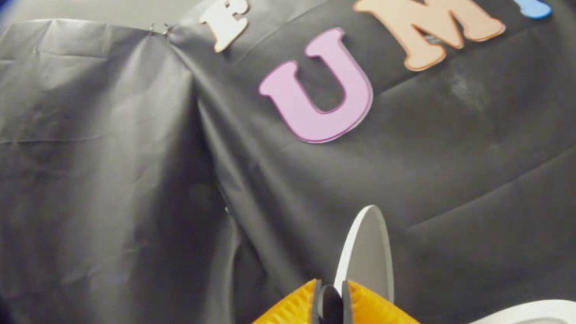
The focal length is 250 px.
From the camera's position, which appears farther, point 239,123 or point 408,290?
point 239,123

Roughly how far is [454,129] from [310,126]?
0.396m

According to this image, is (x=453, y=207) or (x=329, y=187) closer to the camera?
(x=453, y=207)

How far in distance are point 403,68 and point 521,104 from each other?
0.339m

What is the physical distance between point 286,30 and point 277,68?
17.1 cm

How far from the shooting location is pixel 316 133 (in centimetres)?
69.8

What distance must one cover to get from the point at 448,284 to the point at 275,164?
64.8 cm

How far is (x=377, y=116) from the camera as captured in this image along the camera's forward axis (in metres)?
0.603

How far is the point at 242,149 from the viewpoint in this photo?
31.58 inches

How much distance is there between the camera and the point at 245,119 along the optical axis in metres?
0.833

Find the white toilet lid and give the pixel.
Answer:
(367, 252)

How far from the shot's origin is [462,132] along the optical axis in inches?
19.18

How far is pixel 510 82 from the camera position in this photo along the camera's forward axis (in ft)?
1.321

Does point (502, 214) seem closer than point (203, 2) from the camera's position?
Yes

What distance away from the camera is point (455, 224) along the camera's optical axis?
19.31 inches

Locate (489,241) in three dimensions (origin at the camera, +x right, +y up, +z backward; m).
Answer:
(0.494, -0.232, -0.441)

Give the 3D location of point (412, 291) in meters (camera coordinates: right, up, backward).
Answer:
(0.332, -0.427, -0.544)

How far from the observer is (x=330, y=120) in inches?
26.54
